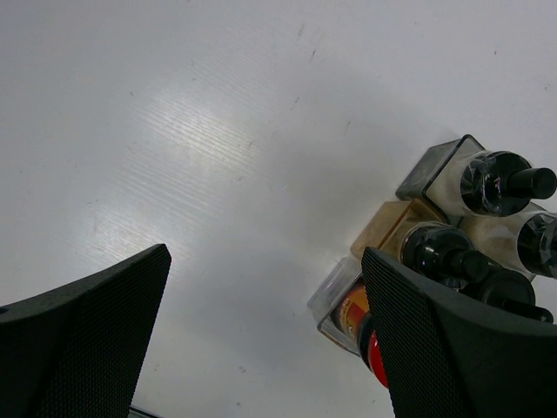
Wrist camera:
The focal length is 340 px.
lateral gap from the fingertips to the black cap @ (x=533, y=183): 199 millimeters right
the black cap @ (x=533, y=183) forward distance from tips along the gripper's pointing direction: 101 millimeters
